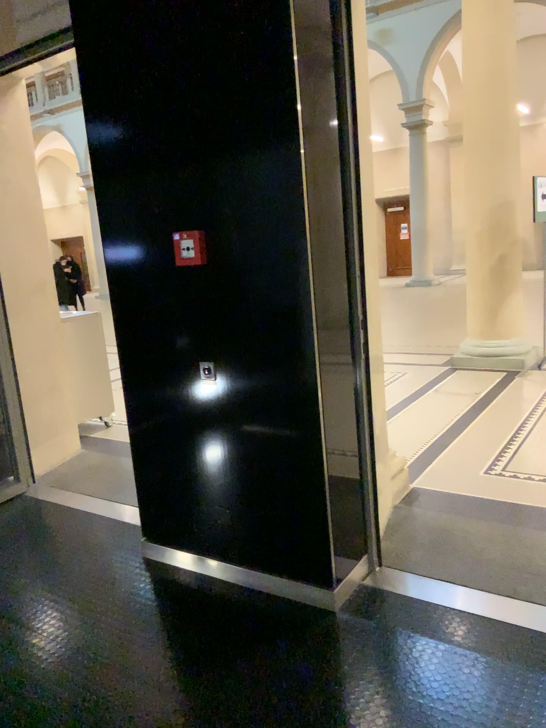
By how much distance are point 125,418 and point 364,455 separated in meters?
1.13

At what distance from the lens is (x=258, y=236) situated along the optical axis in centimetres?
223

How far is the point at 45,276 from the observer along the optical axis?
427 centimetres

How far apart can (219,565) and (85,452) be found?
2.16m

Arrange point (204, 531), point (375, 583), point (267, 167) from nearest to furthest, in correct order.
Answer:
point (267, 167) → point (375, 583) → point (204, 531)

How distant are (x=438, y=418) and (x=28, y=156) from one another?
3.51 metres

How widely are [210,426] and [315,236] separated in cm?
92

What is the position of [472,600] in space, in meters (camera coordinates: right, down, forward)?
(0.78, 0.95, 2.35)

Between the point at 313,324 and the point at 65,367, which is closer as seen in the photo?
the point at 313,324

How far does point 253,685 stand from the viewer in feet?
6.75

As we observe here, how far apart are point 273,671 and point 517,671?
2.67 feet

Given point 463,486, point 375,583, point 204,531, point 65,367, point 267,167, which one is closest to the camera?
point 267,167

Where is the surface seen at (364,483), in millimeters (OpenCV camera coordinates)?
(393, 542, 2570)

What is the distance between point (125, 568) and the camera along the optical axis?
289 centimetres

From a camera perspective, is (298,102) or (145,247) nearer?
(298,102)

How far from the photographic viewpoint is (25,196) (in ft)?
13.5

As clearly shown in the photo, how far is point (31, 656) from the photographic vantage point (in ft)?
7.61

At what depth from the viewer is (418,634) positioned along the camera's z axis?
2.20 meters

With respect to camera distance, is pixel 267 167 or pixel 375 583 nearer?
pixel 267 167

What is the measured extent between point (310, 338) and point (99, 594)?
4.99 feet

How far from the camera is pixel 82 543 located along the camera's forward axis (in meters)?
3.20

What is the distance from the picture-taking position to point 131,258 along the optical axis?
8.54 ft

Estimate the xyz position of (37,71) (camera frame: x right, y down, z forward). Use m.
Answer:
(-1.42, -1.72, 3.65)
